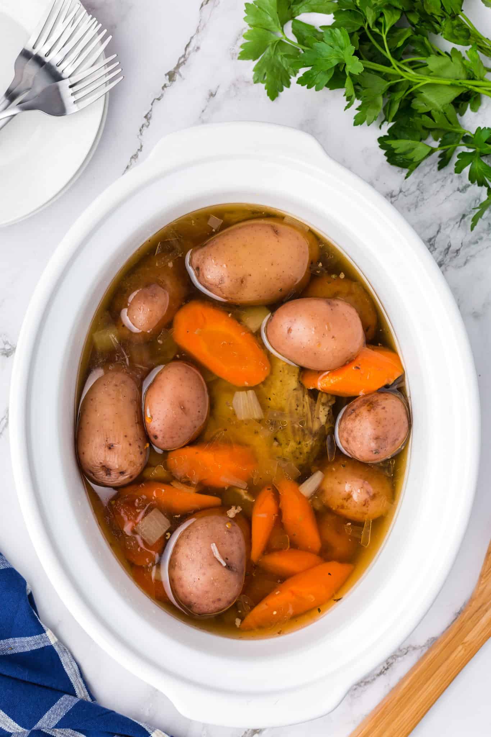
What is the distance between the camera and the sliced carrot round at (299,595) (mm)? 501 mm
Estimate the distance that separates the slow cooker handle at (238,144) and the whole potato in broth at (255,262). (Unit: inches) 2.7 in
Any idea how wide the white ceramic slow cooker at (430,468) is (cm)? 25.8 cm
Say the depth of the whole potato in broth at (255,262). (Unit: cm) 47.8 cm
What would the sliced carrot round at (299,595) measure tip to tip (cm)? 7.7 cm
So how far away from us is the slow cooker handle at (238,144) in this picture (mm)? 443 mm
